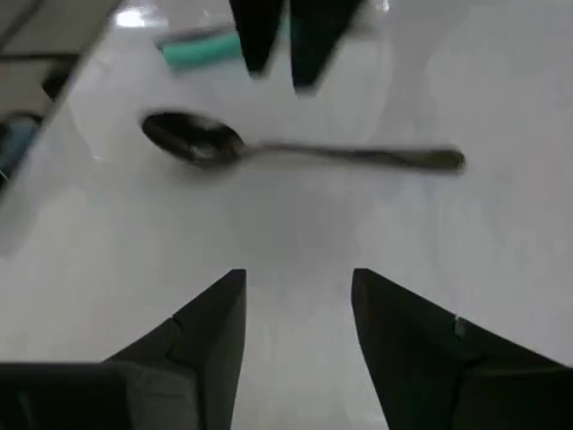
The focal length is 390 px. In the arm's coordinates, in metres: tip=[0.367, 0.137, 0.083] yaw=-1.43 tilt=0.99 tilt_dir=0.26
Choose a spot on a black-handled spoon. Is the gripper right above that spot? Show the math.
Black-handled spoon: pixel (189, 135)
Where the gripper would land: (315, 364)
Error right in the image ≈ -0.066 m
Error up in the image ≈ 0.132 m
Image right, in the arm's axes = (cos(yaw), sin(yaw)) = (cos(-1.43), sin(-1.43)) = (0.140, -0.990)
Image up, in the arm's axes = (-sin(yaw), cos(yaw)) = (0.990, 0.140)
Move = error right × image right + error up × image up = -0.066 × (0.140, -0.990) + 0.132 × (0.990, 0.140) = (0.121, 0.084) m
Goal = tip + move = (0.367, 0.137) + (0.121, 0.084) = (0.488, 0.221) m
Length of the move = √(0.121² + 0.084²) = 0.147 m
Lined up (within 0.02 m)? 0.147 ≥ 0.02, so no
